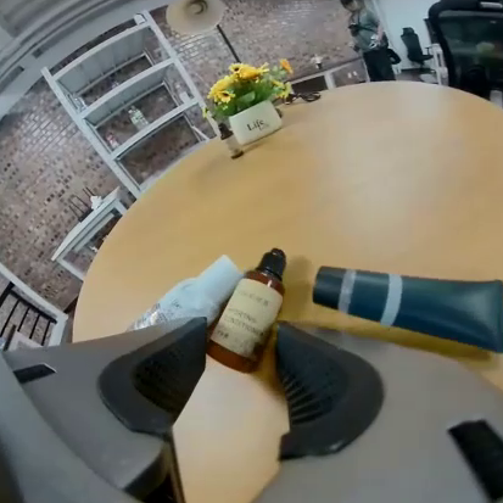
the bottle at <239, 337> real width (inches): 1.2
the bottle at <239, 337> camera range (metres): 0.095
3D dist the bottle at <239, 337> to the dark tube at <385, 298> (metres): 0.078
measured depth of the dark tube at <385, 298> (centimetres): 6.9
